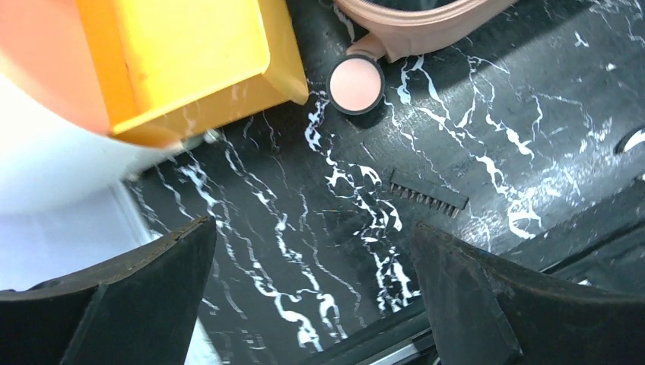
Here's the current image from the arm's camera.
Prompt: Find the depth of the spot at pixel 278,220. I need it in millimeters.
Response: Roughly 378 millimeters.

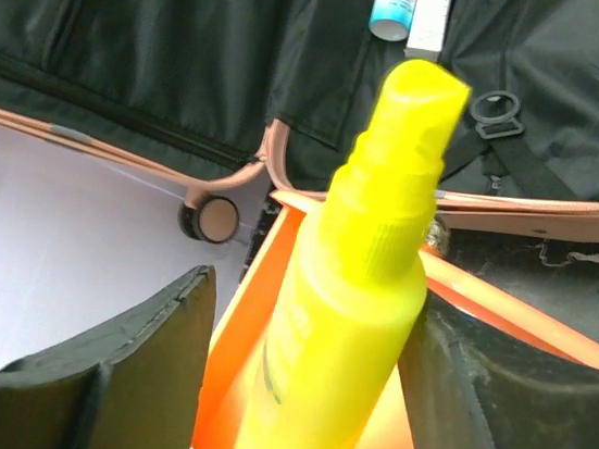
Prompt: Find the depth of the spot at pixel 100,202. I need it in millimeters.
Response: Roughly 509 millimeters.

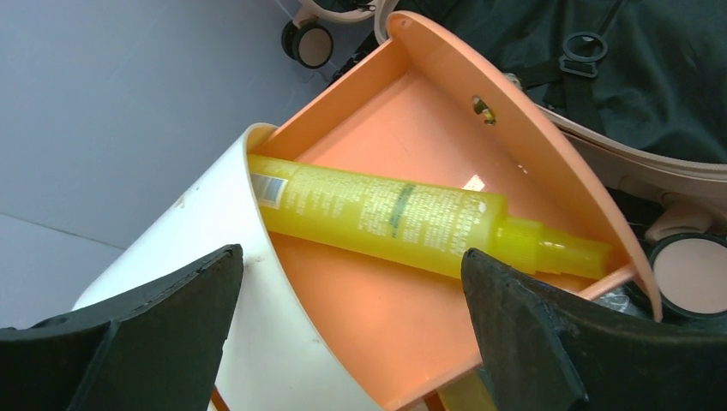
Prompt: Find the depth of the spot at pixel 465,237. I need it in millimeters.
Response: Roughly 160 millimeters.

